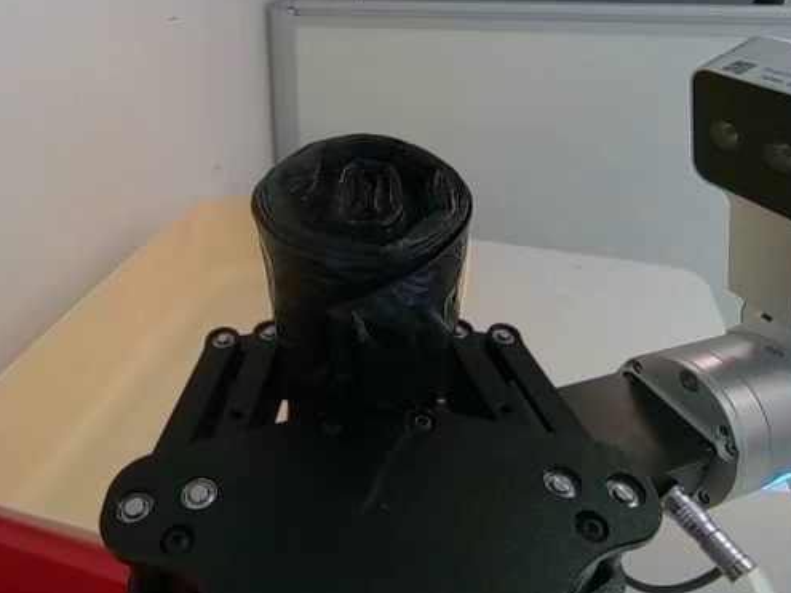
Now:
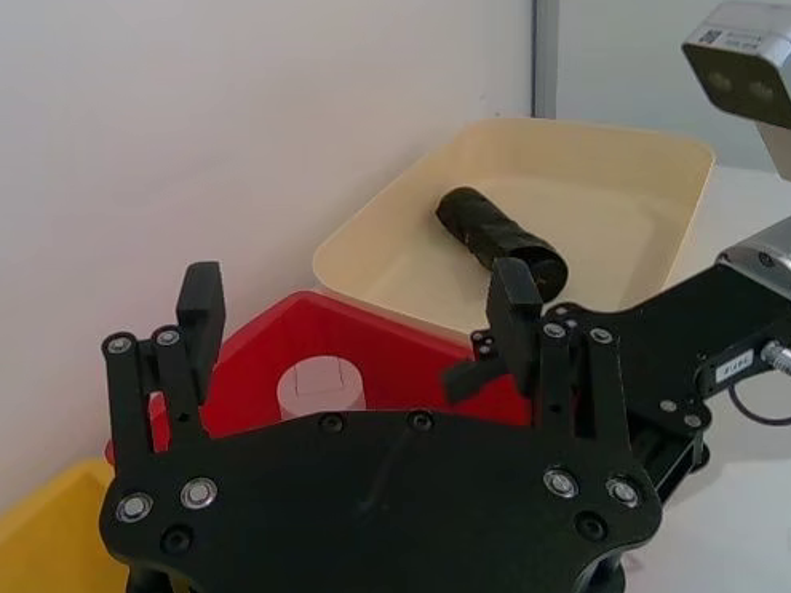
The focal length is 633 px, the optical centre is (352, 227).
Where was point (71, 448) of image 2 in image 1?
out of view
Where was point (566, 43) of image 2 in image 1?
[307, 109]
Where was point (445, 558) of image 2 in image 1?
on the gripper
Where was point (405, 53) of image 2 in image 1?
[107, 118]
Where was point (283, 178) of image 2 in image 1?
out of view
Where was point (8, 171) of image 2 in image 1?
out of view
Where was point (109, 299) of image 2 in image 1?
out of view
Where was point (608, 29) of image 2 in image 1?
[349, 95]
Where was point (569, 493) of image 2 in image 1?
on the gripper
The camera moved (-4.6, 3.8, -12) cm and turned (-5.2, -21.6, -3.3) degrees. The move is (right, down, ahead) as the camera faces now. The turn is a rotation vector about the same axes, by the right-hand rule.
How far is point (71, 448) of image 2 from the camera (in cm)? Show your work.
In image 1: out of view, so can't triangulate
Depth by eye ≈ 43.0 cm
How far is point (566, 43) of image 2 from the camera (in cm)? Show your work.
In image 1: (307, 109)
Lens distortion: small
With the camera's turn undone = (307, 109) rotated by (5.2, 21.6, 3.3) degrees = (563, 45)
Shift in x = 563 - 566 = -3 px, too small to triangulate
Depth by eye ≈ 84.8 cm
